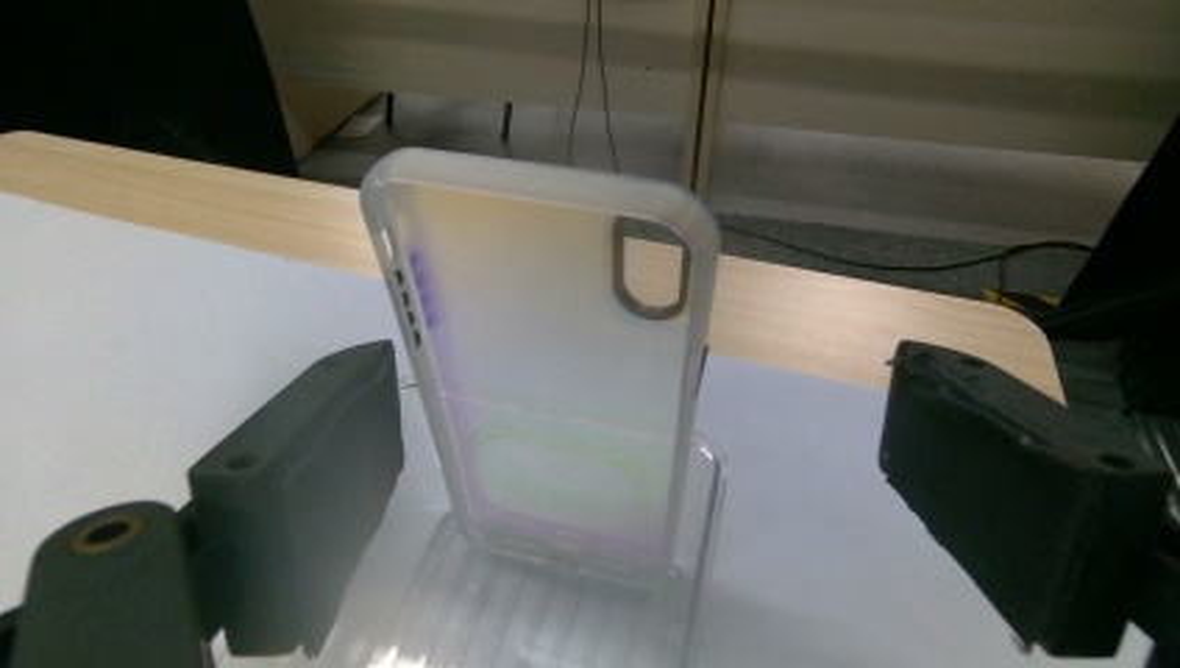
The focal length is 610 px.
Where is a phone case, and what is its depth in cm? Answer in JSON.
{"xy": [557, 360], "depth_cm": 14.9}
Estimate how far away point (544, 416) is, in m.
0.167
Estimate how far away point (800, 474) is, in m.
0.235
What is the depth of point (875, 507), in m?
0.224
